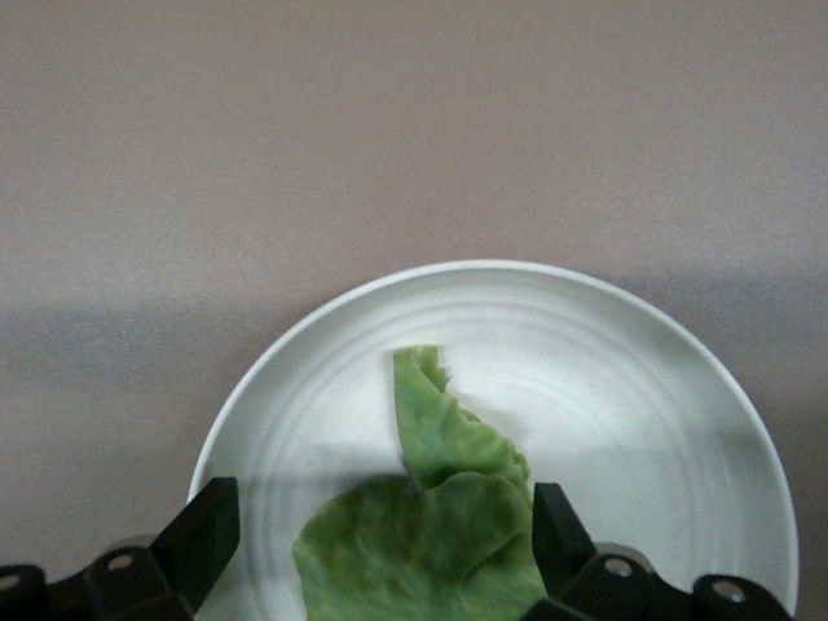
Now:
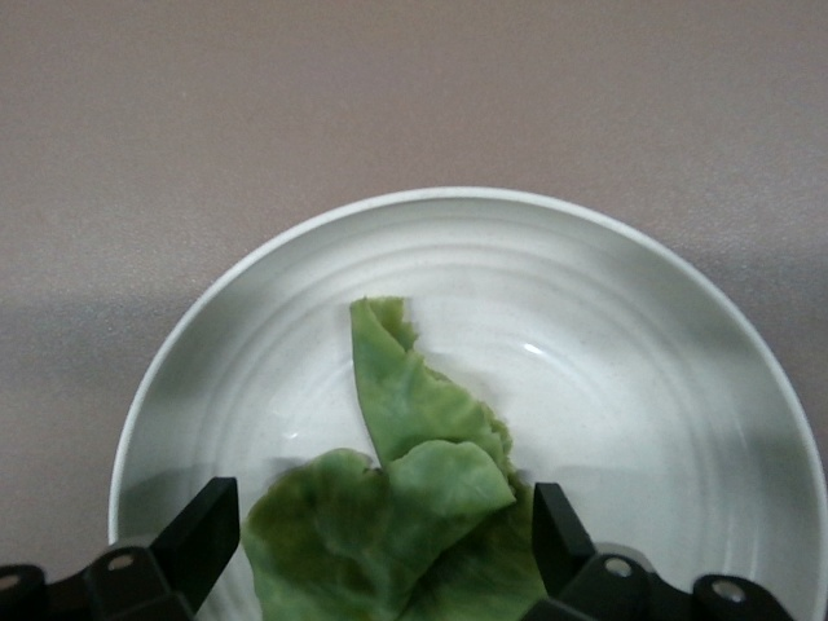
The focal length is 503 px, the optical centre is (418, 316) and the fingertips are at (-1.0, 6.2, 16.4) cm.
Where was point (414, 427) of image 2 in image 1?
[447, 458]
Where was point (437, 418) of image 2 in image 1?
[469, 452]
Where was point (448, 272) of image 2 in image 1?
[477, 324]
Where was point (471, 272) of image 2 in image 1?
[497, 324]
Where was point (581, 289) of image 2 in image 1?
[591, 340]
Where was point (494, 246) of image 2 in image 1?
[518, 304]
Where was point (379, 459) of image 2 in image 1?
[416, 486]
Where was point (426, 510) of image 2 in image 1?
[460, 532]
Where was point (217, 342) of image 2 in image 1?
[276, 383]
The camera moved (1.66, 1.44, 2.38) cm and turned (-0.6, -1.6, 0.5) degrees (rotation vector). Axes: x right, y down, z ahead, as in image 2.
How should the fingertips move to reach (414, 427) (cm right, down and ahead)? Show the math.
Same point in image 1: (447, 458)
Lens distortion: small
With the camera's turn undone = (447, 458) rotated by (0.6, 1.6, -0.5) degrees = (462, 452)
Disparity in x = 462 - 414 = 48 px
Pixels from centre = 462 - 418 = 44 px
Depth = (focal length × move right - pixels from centre × move ahead) / disparity = (503 × 1.66 - 44 × 2.38) / 48 = (834.98 - 104.72) / 48 = 730.26 / 48 = 15.2 cm
Right of the camera = (x - centre x) × depth / focal length = (414 - 418) × 15.2 / 503 = -0.1 cm
Down from the camera = (y - centre y) × depth / focal length = (427 - 316) × 15.2 / 503 = 3.4 cm
Offset = (right, down, depth) - fingertips = (-0.1, 3.4, 15.2) - (-1.0, 6.2, 16.4) = (0.9, -2.8, -1.2) cm
Between the fingers? no
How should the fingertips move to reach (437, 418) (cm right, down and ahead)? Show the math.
Same point in image 1: (469, 452)
Lens distortion: small
With the camera's turn undone = (469, 452) rotated by (0.6, 1.6, -0.5) degrees = (484, 446)
Disparity in x = 484 - 437 = 47 px
Pixels from centre = 484 - 418 = 66 px
Depth = (focal length × move right - pixels from centre × move ahead) / disparity = (503 × 1.66 - 66 × 2.38) / 47 = (834.98 - 157.08) / 47 = 677.9 / 47 = 14.4 cm
Right of the camera = (x - centre x) × depth / focal length = (437 - 418) × 14.4 / 503 = 0.5 cm
Down from the camera = (y - centre y) × depth / focal length = (418 - 316) × 14.4 / 503 = 2.9 cm
Offset = (right, down, depth) - fingertips = (0.5, 2.9, 14.4) - (-1.0, 6.2, 16.4) = (1.5, -3.3, -2.0) cm
Between the fingers? no
